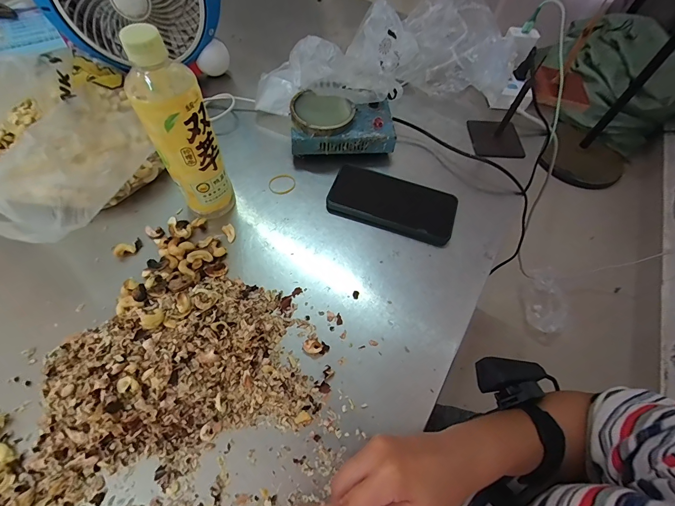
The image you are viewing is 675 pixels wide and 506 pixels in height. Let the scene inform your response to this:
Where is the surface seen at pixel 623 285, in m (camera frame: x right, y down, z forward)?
(1.131, 0.131, 1.305)

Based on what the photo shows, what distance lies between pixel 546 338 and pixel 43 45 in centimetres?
153.9

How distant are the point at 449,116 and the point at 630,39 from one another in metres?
2.29

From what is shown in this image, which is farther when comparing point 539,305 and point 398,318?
point 539,305

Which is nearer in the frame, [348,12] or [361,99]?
[361,99]

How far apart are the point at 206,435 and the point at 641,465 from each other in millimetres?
354

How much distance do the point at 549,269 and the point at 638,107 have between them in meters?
1.48

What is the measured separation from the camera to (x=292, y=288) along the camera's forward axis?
0.39 meters

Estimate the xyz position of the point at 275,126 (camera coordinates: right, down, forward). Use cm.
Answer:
(-10.0, -20.6, 53.6)

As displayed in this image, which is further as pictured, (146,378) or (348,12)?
(348,12)

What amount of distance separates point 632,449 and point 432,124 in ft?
1.64

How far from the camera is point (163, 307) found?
349mm

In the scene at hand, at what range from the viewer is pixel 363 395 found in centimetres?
33.6

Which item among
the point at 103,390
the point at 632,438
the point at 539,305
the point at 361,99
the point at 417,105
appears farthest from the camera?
the point at 539,305

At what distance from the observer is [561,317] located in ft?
4.06

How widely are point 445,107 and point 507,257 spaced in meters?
0.29

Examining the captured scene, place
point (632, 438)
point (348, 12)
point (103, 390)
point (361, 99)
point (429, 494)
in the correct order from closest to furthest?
point (429, 494) < point (632, 438) < point (103, 390) < point (361, 99) < point (348, 12)

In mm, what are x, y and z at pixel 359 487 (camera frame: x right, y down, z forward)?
(15, 164, 231)

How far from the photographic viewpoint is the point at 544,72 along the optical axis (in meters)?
0.63

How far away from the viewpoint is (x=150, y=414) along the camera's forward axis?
302 mm

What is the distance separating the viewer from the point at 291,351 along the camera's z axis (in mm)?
352

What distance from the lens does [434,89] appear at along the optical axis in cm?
55.9

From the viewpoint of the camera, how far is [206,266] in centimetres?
38.6
